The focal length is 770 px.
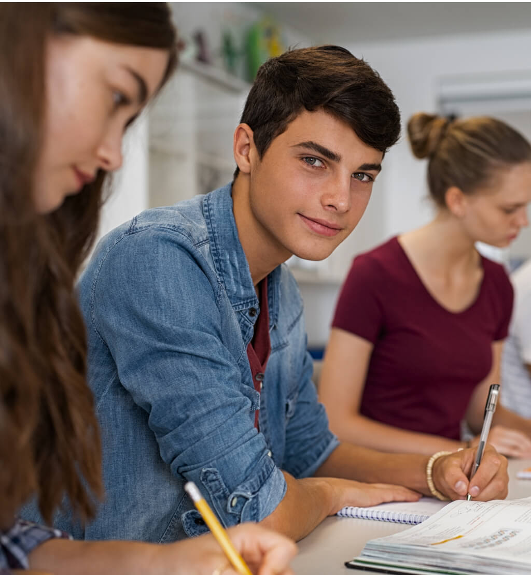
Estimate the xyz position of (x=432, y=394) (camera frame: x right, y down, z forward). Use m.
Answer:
(0.39, 0.25, 1.82)

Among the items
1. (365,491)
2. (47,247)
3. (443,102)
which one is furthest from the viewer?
(443,102)

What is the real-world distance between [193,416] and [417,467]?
1.53ft

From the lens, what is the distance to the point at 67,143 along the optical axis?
612mm

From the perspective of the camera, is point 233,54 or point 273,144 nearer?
point 273,144

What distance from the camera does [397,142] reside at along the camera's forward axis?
3.86ft

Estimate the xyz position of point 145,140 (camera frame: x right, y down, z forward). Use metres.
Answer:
(-0.42, -0.52, 2.73)

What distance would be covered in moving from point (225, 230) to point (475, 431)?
3.86 feet

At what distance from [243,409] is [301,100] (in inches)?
17.6

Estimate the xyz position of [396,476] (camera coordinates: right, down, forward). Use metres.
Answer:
(0.21, 0.30, 1.21)

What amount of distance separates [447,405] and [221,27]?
2216 mm

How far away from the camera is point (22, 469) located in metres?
0.60

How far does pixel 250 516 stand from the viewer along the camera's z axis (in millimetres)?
889

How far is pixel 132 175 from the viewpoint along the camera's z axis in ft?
8.81

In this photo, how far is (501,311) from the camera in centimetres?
197

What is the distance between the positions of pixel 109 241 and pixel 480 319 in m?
1.15

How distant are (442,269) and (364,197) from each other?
0.79 m

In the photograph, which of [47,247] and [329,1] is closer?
[47,247]

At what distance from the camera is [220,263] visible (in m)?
1.06

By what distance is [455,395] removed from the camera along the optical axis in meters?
1.85

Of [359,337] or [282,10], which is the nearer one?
[359,337]

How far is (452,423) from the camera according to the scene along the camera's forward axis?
1874 millimetres

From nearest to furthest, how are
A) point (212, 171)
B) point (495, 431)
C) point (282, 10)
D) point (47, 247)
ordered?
1. point (47, 247)
2. point (495, 431)
3. point (212, 171)
4. point (282, 10)
